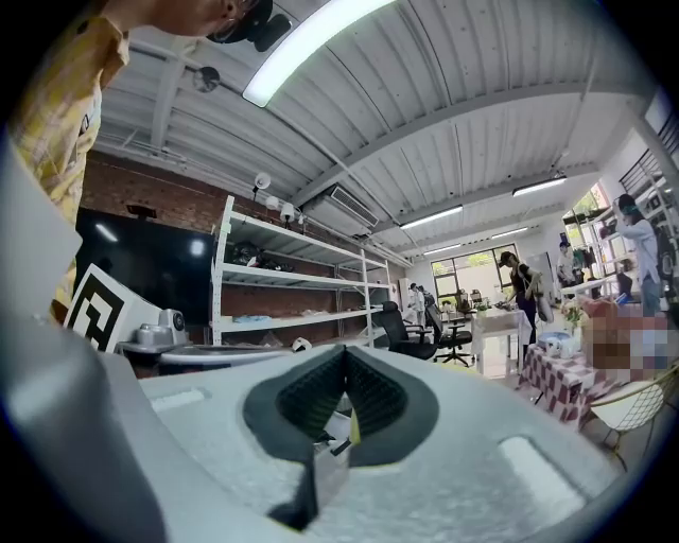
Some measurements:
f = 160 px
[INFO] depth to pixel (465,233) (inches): 164
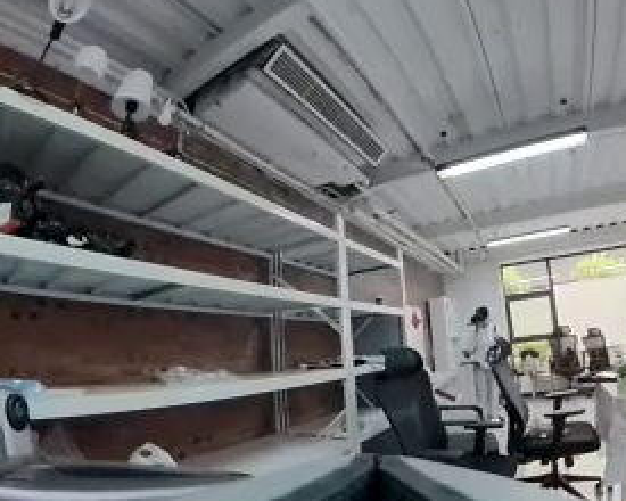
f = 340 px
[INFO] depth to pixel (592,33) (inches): 66
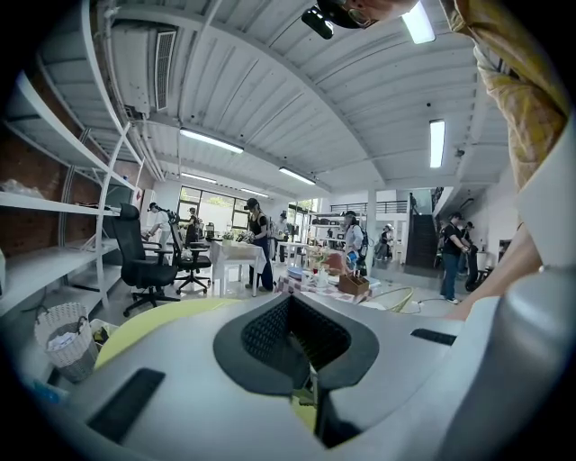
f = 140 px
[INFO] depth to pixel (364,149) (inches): 90
